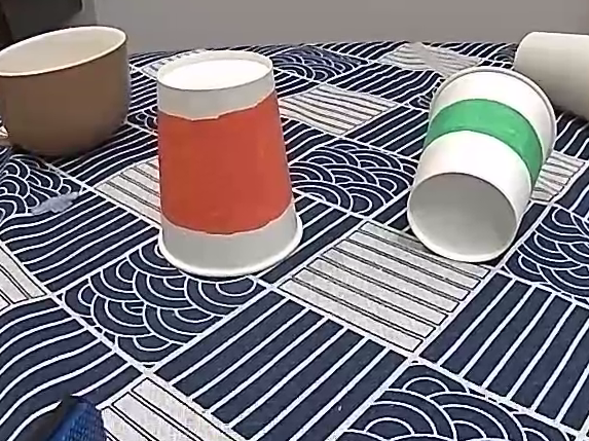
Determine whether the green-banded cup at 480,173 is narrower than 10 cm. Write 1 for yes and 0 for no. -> 1
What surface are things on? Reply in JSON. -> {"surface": "table", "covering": "navy and white patterned cloth"}
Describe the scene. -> Several cups sit on a table covered with a navy and white patterned cloth. A paper cup with a wide red-orange band stands upside down, and another with a green band is tipped over. A brown mug is at the left, and part of a pale object shows at the right edge.
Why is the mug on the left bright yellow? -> The mug on the left isn't yellow; it's brown on the outside with a pale inside.
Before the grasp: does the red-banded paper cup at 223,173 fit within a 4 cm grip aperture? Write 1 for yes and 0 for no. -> 0
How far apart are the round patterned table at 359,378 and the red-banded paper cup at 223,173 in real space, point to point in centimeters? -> 10.7 cm
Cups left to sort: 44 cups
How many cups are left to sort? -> There are 44 cups left to sort.
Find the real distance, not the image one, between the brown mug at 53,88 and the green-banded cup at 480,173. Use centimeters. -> 26.3 cm
